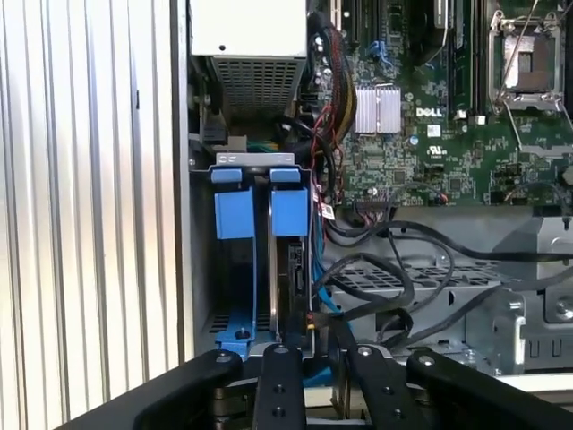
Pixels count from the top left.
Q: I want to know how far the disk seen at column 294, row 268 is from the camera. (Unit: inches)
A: The depth is 8.2 inches.
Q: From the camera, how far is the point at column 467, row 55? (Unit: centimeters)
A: That's 32.4 centimeters.
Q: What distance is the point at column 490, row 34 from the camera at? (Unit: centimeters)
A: About 34.8 centimeters from the camera.
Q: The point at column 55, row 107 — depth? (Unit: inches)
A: I'd estimate 12.9 inches.
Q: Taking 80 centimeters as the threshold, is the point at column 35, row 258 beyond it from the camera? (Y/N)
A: N
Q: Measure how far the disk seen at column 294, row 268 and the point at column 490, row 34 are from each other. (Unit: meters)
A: That's roughly 0.323 meters.
